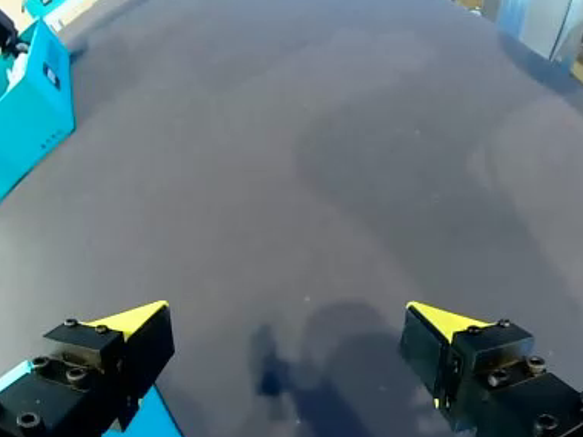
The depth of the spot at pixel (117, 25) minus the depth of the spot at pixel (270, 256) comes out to 29.5 cm.
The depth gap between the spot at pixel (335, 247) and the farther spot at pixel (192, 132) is 9.1 cm.
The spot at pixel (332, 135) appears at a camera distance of 33.6 cm.
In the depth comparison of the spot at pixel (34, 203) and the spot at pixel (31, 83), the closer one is the spot at pixel (31, 83).
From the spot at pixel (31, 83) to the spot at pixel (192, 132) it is 28.1 cm.
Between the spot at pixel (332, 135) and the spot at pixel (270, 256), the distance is 14.4 cm.
